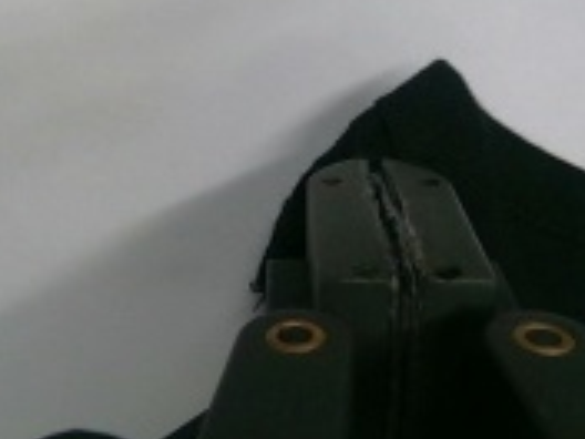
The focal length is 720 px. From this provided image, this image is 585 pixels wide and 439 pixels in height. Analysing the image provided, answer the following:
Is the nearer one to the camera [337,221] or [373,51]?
[337,221]

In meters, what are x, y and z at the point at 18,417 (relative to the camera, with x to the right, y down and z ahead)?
(-0.039, 0.028, 0.106)

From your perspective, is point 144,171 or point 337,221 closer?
point 337,221

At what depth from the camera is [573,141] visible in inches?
5.55

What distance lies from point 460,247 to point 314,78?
6.3 centimetres

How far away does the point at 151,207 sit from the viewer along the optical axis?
0.120 m

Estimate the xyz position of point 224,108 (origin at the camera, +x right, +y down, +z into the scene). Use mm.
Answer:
(-12, -20, 129)

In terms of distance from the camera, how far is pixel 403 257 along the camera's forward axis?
3.23 inches

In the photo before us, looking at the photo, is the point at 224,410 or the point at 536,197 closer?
the point at 224,410

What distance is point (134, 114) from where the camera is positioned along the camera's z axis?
125mm

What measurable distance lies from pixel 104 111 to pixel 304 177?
37mm

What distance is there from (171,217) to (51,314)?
0.024 m

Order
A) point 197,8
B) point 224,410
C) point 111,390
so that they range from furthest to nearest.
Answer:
point 197,8 > point 111,390 > point 224,410

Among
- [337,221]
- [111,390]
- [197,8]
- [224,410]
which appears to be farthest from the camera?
[197,8]

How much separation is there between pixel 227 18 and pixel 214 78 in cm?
1.4

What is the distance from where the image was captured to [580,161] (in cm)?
14.0

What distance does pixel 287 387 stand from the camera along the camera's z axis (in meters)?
0.065

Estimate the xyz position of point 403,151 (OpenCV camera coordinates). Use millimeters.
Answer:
(17, -10, 108)

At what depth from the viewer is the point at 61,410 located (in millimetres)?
107

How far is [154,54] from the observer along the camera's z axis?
130 mm

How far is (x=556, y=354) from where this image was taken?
0.222ft

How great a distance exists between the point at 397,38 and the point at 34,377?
9.0 cm
